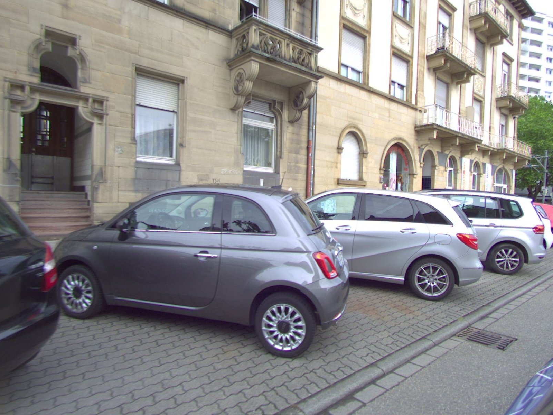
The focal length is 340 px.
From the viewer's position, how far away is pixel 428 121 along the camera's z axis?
16068 millimetres

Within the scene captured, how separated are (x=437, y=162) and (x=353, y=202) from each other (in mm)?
14608

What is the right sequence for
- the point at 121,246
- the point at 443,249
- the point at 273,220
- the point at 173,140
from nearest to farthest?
the point at 273,220 → the point at 121,246 → the point at 443,249 → the point at 173,140

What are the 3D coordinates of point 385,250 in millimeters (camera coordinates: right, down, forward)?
(1637, 630, 5200)

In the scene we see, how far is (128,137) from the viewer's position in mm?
7896

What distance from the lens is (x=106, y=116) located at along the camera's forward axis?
7.59 meters

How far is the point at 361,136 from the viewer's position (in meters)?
13.8

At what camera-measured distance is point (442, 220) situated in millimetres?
5202

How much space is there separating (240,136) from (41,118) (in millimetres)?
5366

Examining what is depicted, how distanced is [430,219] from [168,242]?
382cm

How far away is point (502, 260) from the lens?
720 cm

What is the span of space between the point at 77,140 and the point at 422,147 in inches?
585

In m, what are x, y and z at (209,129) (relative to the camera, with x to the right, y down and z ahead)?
(-1.83, -2.05, 9.26)

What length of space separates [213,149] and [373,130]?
7.71 m

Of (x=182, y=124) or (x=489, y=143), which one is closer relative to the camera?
(x=182, y=124)

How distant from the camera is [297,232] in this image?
3256 millimetres

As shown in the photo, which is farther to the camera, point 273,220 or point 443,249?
point 443,249

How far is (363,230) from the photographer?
5303 millimetres

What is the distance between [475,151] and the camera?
70.3 ft

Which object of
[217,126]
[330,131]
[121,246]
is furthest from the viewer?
[330,131]

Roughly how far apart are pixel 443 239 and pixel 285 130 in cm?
701

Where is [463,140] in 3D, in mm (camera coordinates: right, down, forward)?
(10661, -3654, 19727)

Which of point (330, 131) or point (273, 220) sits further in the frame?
point (330, 131)
